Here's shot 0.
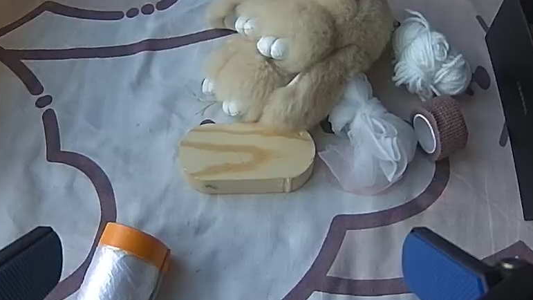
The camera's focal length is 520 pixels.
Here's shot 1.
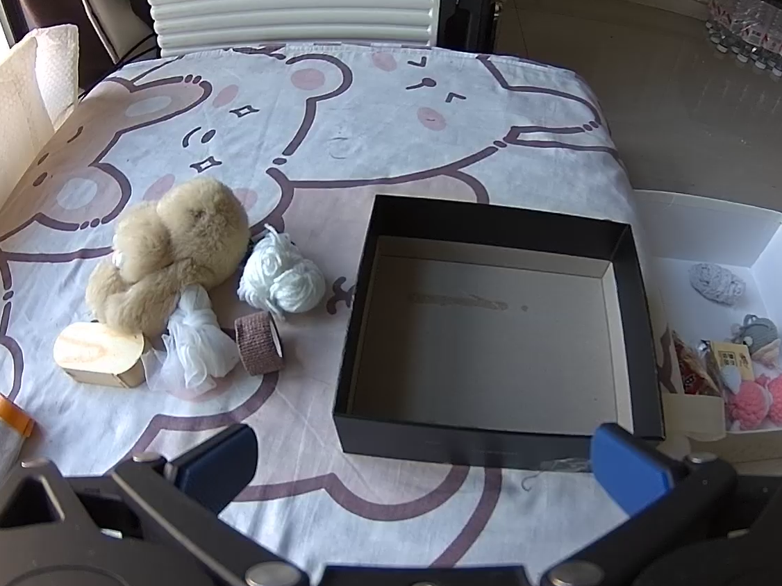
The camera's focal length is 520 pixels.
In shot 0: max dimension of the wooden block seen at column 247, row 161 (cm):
9.3
